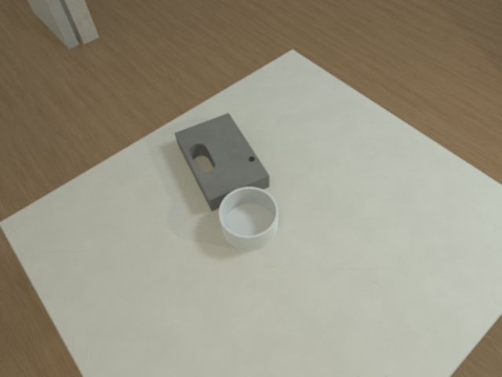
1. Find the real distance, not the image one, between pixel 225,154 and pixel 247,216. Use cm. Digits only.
14
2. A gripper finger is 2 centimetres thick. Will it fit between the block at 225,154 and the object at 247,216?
No.
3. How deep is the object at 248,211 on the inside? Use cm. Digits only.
5
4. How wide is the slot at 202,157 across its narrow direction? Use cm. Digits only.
4
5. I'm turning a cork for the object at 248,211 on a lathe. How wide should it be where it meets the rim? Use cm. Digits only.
10
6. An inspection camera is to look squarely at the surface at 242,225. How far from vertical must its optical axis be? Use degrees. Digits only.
0
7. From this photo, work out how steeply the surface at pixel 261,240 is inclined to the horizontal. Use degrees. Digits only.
89
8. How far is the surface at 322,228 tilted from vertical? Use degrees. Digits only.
90
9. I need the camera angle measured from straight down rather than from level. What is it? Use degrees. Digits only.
35
